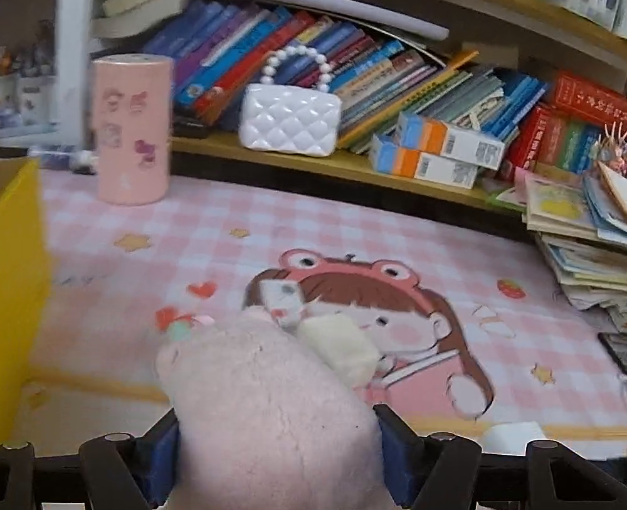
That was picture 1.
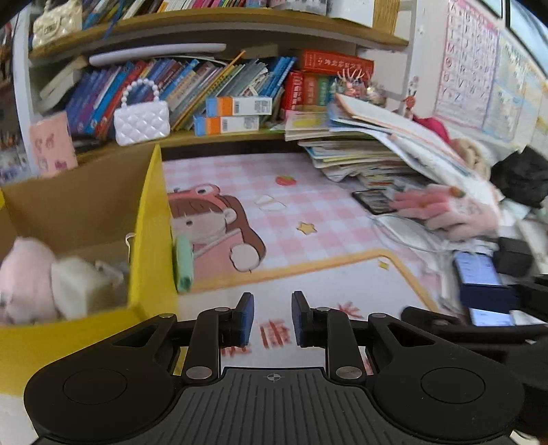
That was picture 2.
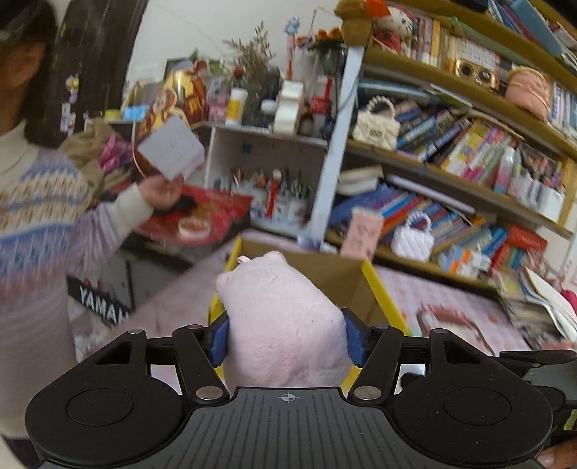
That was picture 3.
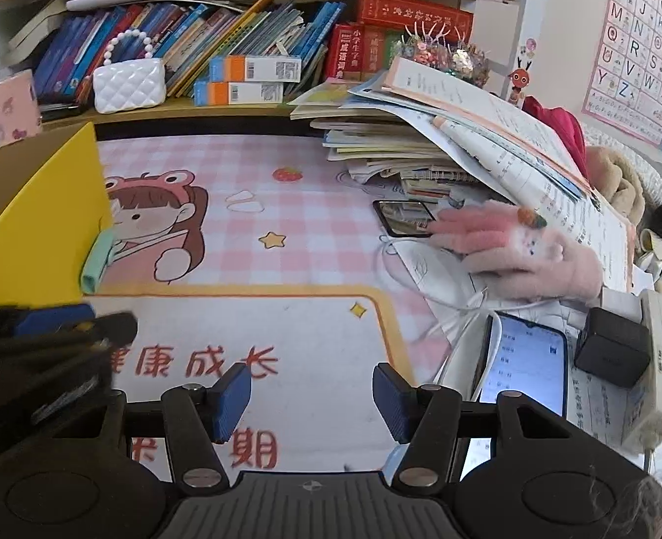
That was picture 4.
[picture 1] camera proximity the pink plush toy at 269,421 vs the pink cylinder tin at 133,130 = pink plush toy
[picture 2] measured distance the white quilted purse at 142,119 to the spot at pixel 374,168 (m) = 0.482
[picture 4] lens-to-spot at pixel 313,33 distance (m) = 0.535
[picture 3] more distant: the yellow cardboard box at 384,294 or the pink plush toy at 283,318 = yellow cardboard box
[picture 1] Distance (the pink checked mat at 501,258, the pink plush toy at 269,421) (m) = 0.517
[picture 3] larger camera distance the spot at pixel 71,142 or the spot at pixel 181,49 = spot at pixel 181,49
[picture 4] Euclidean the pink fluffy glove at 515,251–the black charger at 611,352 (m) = 0.124
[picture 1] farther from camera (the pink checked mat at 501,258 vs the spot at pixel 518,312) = pink checked mat at 501,258
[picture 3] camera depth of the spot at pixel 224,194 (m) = 0.831
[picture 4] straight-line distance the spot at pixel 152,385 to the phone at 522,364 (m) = 0.266
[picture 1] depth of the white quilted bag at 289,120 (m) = 0.583
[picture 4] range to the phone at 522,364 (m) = 0.244
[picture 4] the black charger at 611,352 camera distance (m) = 0.229
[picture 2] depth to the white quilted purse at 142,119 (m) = 0.450
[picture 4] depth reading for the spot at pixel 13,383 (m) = 0.064
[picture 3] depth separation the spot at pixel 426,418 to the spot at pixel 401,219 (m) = 0.742
